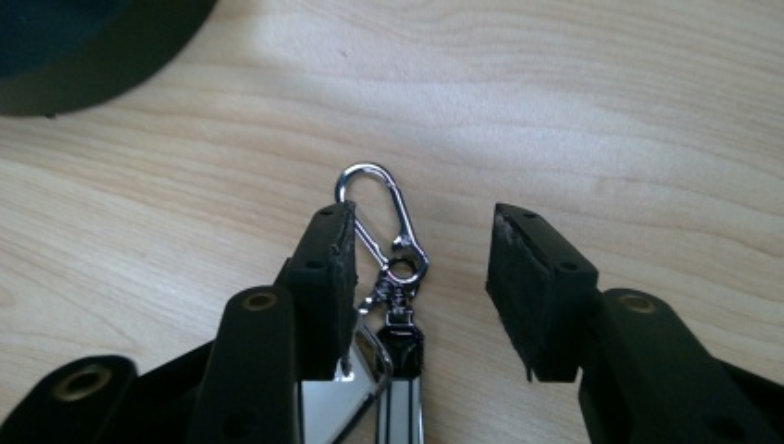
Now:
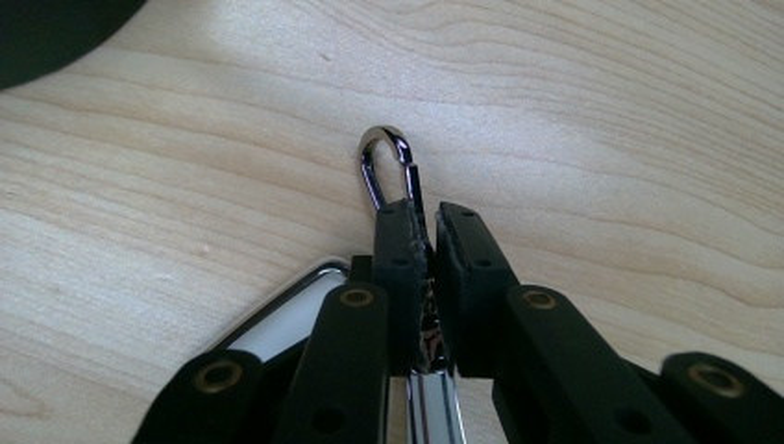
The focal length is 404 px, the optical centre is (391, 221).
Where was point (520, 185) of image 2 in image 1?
[522, 150]
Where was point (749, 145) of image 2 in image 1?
[761, 97]
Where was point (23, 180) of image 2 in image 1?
[119, 169]
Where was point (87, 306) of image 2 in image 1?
[165, 265]
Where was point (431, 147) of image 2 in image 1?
[438, 121]
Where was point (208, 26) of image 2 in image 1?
[249, 39]
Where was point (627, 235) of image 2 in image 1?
[633, 191]
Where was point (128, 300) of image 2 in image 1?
[195, 260]
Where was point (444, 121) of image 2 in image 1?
[449, 98]
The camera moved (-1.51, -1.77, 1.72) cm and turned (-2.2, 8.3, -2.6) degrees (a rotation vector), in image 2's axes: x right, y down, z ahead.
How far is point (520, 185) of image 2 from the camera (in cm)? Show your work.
Match in image 1: (522, 150)
Lens distortion: small
Corrected for the turn = (522, 150) rotated by (2.2, -8.3, 2.6) degrees = (464, 141)
Shift in x = 464 − 520 = -56 px
Pixels from centre = 464 − 391 = 73 px
Depth = (focal length × move right − pixels from centre × move ahead) / shift = (404 × (-1.51) − 73 × 1.72) / (-56) = (-610.04 − 125.56) / (-56) = -735.6 / (-56) = 13.1 cm
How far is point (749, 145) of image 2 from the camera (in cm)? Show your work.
Match in image 1: (761, 97)
Lens distortion: small
Corrected for the turn = (761, 97) rotated by (2.2, -8.3, 2.6) degrees = (673, 109)
Shift in x = 673 − 749 = -76 px
Pixels from centre = 673 − 391 = 282 px
Depth = (focal length × move right − pixels from centre × move ahead) / shift = (404 × (-1.51) − 282 × 1.72) / (-76) = (-610.04 − 485.04) / (-76) = -1095.08 / (-76) = 14.4 cm
